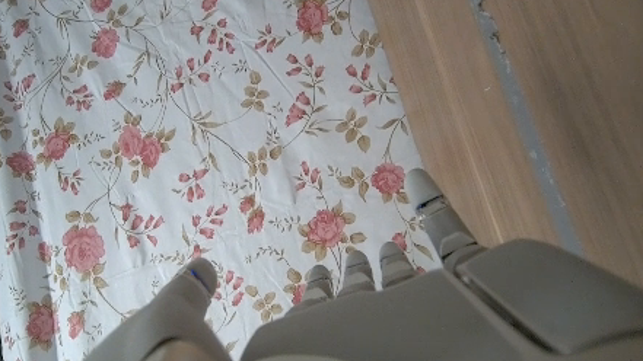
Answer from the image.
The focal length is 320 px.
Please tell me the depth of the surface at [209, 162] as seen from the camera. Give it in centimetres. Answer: Its depth is about 54.0cm.
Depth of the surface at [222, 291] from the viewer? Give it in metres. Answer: The surface at [222, 291] sits about 0.495m away.
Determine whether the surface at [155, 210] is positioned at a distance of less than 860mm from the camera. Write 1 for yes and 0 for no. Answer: 1
